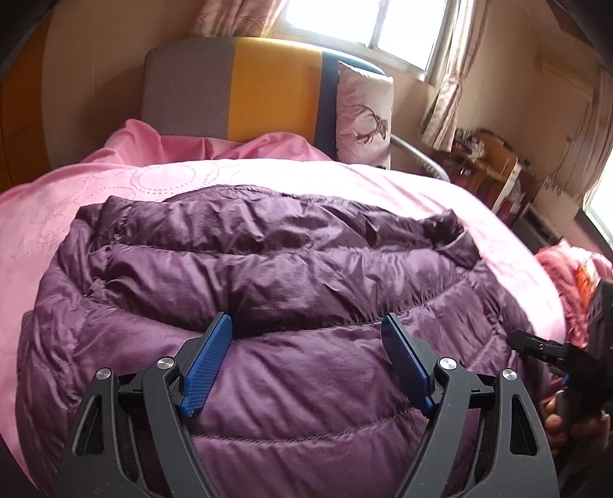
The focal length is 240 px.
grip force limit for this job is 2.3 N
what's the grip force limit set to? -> 2.3 N
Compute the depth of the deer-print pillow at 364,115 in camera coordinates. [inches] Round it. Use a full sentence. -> The camera sees the deer-print pillow at 364,115 at a depth of 33in.
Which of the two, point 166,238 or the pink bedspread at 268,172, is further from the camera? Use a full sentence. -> Given point 166,238 and the pink bedspread at 268,172, the farther one from the lens is the pink bedspread at 268,172.
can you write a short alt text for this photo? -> a two-jawed gripper reaches toward a puffy purple quilted item on a bed with pink covers.
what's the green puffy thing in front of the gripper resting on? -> the puffy thing is actually purple, and it's resting on the pink bedding.
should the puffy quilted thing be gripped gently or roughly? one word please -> gently
